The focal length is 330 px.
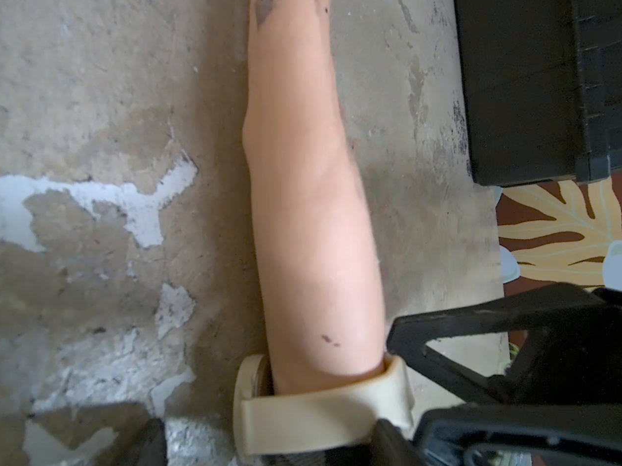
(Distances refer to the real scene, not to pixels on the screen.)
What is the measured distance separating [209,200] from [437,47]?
333mm

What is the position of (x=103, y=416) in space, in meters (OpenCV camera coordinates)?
(-0.055, 0.046, 0.080)

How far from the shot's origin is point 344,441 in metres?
0.093

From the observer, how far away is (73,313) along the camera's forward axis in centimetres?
7.7

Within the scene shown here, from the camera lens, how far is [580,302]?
0.471ft

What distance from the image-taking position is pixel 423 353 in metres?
0.146

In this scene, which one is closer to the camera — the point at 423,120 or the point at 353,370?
the point at 353,370

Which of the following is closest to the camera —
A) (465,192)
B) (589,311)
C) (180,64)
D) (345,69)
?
(180,64)

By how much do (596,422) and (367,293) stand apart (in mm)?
64

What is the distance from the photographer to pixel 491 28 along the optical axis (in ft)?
1.333

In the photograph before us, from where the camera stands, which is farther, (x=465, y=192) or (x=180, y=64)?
(x=465, y=192)

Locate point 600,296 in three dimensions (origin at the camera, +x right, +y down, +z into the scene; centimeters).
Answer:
(12.2, 2.6, 15.8)

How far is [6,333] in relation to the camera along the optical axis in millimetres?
66

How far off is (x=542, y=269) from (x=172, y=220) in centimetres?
62.9

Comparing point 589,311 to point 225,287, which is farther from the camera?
point 589,311

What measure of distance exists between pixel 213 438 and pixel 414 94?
0.921ft

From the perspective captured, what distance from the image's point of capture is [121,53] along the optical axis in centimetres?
9.4

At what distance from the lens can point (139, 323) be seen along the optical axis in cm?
9.0

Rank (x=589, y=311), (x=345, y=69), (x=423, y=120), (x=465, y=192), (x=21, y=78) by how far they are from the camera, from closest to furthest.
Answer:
(x=21, y=78)
(x=589, y=311)
(x=345, y=69)
(x=423, y=120)
(x=465, y=192)

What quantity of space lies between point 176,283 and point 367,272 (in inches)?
2.38

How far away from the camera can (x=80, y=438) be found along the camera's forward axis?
7.5 centimetres

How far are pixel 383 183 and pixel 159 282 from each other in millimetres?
170

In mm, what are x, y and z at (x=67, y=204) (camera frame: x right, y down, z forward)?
(-63, -7, 79)
